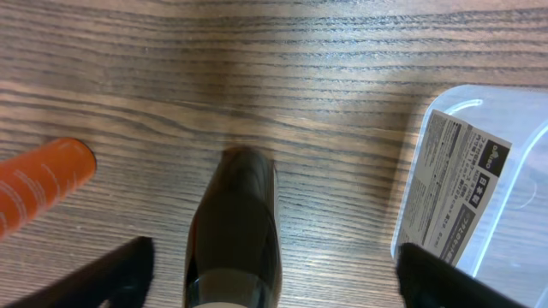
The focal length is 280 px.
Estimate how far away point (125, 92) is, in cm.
13.9
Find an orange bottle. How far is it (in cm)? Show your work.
Position in the image: (43, 174)
Opposite edges: (19, 155), (52, 205)
Size in pixels = √((52 − 19)² + (205 − 155)²) = 60 px
Actual size ≈ 2.6 cm
Distance = focal length × actual size / size in pixels = 280 × 2.6 / 60 = 12.1 cm
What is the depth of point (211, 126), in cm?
14.5
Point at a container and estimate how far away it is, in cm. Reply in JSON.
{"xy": [503, 259], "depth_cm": 17.6}
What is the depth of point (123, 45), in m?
0.132
